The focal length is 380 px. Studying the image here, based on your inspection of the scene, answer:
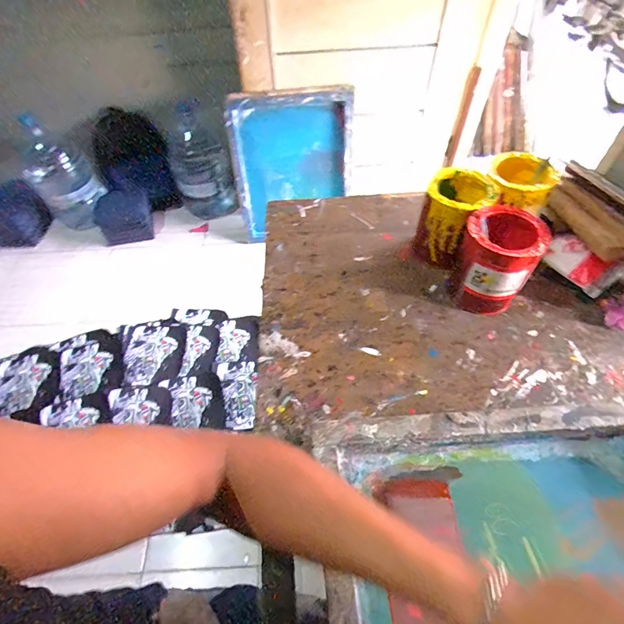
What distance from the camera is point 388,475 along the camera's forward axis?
1.564 feet

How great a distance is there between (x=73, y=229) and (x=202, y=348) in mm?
847

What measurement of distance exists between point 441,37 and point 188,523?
66.14 inches

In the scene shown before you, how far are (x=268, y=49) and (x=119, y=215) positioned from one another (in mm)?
961

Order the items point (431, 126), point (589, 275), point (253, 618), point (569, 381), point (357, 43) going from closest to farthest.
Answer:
point (253, 618) < point (569, 381) < point (589, 275) < point (357, 43) < point (431, 126)

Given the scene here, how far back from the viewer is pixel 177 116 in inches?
60.69

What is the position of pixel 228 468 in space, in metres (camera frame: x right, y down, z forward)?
(-0.065, 0.122, 0.295)

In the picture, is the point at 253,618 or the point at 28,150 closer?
the point at 253,618

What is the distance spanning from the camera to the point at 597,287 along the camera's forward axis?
0.605m

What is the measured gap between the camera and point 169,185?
169.4cm

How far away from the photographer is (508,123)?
187.6cm

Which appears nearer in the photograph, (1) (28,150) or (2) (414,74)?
(2) (414,74)

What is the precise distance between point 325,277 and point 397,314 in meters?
0.147

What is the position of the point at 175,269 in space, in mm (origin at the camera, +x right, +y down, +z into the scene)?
(-618, -194, 1715)

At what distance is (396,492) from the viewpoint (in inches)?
18.32

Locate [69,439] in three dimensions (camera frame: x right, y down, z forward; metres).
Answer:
(-0.141, 0.074, 0.221)

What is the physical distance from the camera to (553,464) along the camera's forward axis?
0.481 m

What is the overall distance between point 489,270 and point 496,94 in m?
1.632

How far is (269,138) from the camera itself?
4.548ft

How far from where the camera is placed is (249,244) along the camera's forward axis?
5.337 feet

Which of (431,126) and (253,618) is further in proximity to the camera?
(431,126)

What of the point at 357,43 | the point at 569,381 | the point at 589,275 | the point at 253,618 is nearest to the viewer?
the point at 253,618

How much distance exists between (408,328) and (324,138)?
1090mm
